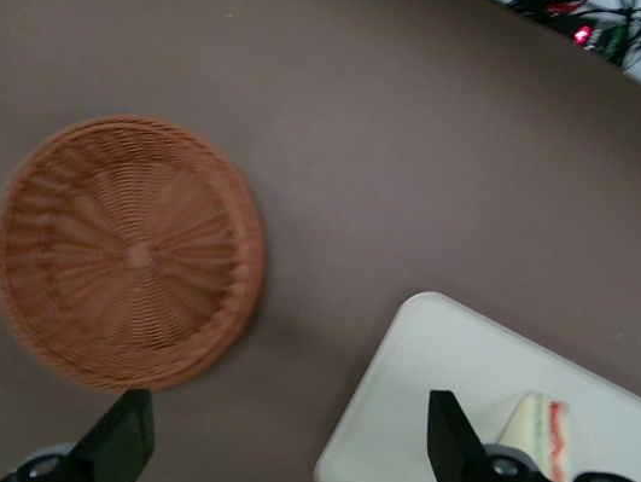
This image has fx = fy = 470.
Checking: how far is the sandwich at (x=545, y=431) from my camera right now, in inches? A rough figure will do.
About 18 inches from the camera.
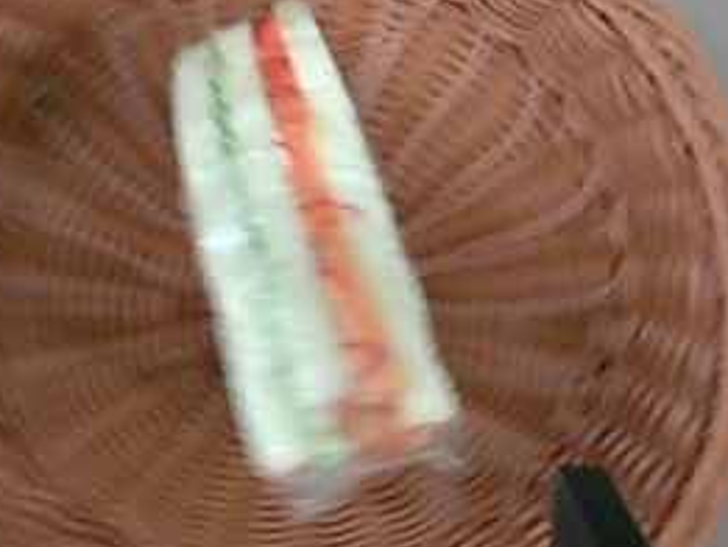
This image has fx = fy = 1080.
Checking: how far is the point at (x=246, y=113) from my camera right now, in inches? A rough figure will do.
About 12 inches from the camera.
